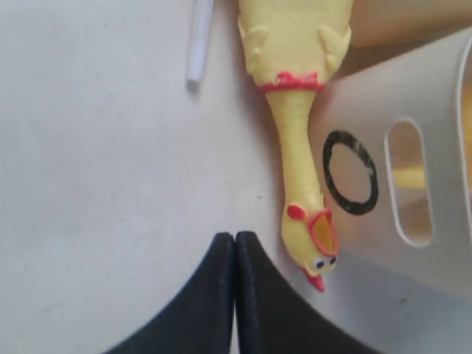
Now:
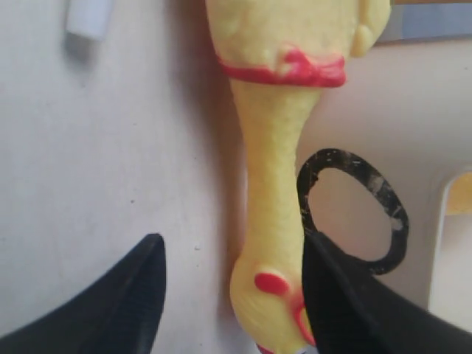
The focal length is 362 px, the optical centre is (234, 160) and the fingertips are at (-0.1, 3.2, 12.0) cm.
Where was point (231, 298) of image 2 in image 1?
[282, 233]
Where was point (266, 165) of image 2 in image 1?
[284, 139]
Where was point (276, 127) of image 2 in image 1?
[285, 115]
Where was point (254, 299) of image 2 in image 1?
[290, 226]
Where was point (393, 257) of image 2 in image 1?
[373, 194]
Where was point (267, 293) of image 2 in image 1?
[295, 220]
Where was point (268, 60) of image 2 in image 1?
[271, 79]
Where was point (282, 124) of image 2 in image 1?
[288, 112]
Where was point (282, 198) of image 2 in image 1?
[293, 156]
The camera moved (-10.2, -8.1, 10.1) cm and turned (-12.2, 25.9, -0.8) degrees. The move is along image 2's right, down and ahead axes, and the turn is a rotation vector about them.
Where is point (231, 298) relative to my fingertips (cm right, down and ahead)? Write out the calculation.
In image 1: (282, 233)
Lens distortion: small
Corrected for the turn = (282, 233) rotated by (12.2, -25.9, 0.8) degrees = (113, 155)
Parallax in y = 155 - 298 = -143 px
Pixels from centre = 155 - 160 = -5 px
Depth = (focal length * move down - pixels from centre * move ahead) / parallax = (362 * (-8.1) - (-5) * 10.1) / (-143) = (-2932.2 - (-50.5)) / (-143) = -2881.7 / (-143) = 20.2 cm
Right of the camera = (x - centre x) * depth / focal length = (231 - 234) * 20.2 / 362 = -0.2 cm
Down from the camera = (y - centre y) * depth / focal length = (298 - 160) * 20.2 / 362 = 7.7 cm
From the fingertips = (right, down, depth) - fingertips = (-0.2, 7.7, 20.2) - (-0.1, 3.2, 12.0) = (-0.1, 4.5, 8.2) cm
Would the fingertips close on that exact spot? no
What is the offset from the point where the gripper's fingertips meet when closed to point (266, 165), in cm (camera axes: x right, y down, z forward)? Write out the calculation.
In image 1: (284, 139)
Lens distortion: small
Corrected for the turn = (284, 139) rotated by (12.2, -25.9, 0.8) degrees = (115, 55)
Parallax in x = 115 - 266 = -151 px
Pixels from centre = 115 - 234 = -119 px
Depth = (focal length * move right - pixels from centre * move ahead) / parallax = (362 * (-10.2) - (-119) * 10.1) / (-151) = (-3692.4 - (-1201.9)) / (-151) = -2490.5 / (-151) = 16.5 cm
Right of the camera = (x - centre x) * depth / focal length = (266 - 234) * 16.5 / 362 = 1.5 cm
Down from the camera = (y - centre y) * depth / focal length = (165 - 160) * 16.5 / 362 = 0.2 cm
From the fingertips = (right, down, depth) - fingertips = (1.5, 0.2, 16.5) - (-0.1, 3.2, 12.0) = (1.6, -3.0, 4.5) cm
Would the fingertips close on that exact spot? no
